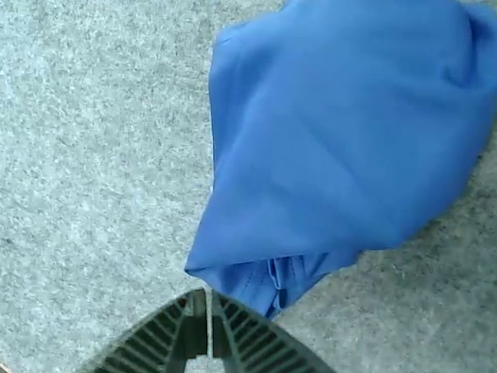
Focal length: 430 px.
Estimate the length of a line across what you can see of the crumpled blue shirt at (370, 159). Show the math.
True span ≈ 13.2 cm
Edges: (213, 140), (469, 172)
Span in pixels = √((469 − 213)² + (172 − 140)²) = 258 px
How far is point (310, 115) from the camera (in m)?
0.194
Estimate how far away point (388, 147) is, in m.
0.188
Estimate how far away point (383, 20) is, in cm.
18.0
